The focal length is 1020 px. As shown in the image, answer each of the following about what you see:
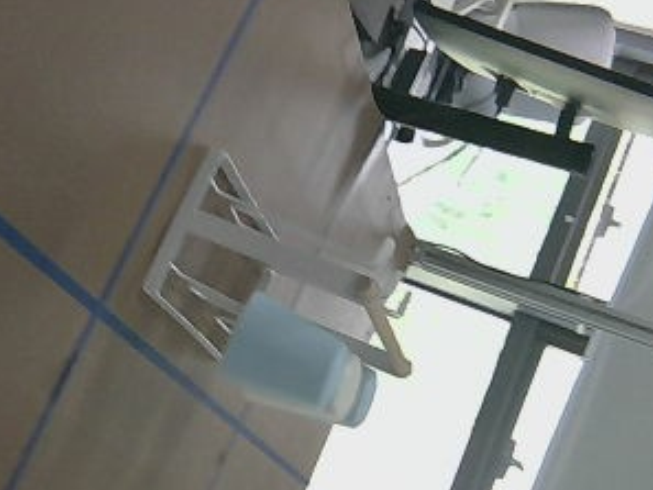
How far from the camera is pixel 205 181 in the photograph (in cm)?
83.5

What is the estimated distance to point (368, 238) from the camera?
52.74 inches

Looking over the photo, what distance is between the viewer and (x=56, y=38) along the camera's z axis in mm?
600

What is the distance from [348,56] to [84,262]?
453 mm

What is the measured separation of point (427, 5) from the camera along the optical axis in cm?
110.6

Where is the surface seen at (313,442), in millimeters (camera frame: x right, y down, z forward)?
(-19, 277, 1427)

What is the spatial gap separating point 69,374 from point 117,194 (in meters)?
0.139

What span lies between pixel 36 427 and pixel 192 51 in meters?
0.298

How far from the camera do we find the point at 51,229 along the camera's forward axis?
25.95 inches

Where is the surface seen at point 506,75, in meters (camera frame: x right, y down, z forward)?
(0.218, -0.206, 1.266)

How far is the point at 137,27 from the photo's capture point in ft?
2.221

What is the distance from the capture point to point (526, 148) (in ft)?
4.348

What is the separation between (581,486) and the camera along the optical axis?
2.630 metres

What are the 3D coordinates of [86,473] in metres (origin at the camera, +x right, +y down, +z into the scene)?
(-0.195, 0.186, 0.817)

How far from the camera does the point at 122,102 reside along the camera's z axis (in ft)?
2.263

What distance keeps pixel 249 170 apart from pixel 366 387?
222mm

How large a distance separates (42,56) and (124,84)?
3.77 inches

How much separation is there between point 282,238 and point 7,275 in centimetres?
44.8
